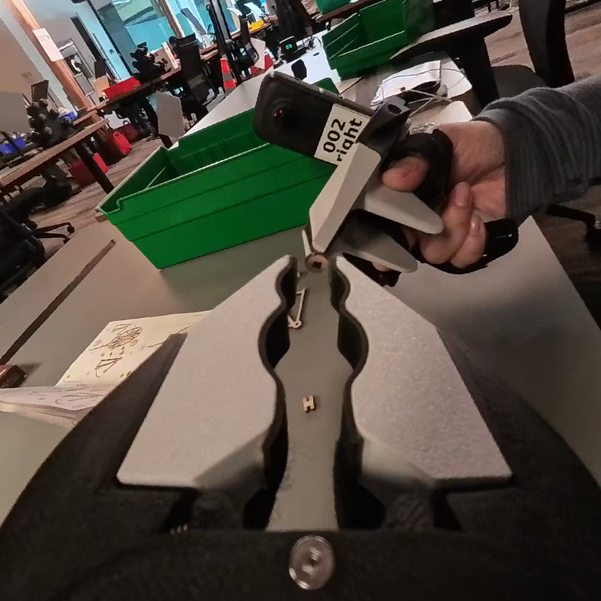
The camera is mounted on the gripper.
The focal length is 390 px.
Say the depth of the point at (57, 204). Reply in plain English. The depth is 5014 millimetres.
Is the separation between the point at (263, 261) and the camera under 300 millimetres? no
hey which is further back, the point at (298, 98) or the point at (98, 222)
Reply in plain English. The point at (98, 222), by depth.
Is the point at (277, 105) less than 500 millimetres from the camera? yes
Give me the range from the camera to the point at (190, 42). Reply in plain English. Estimated at 4081 millimetres.
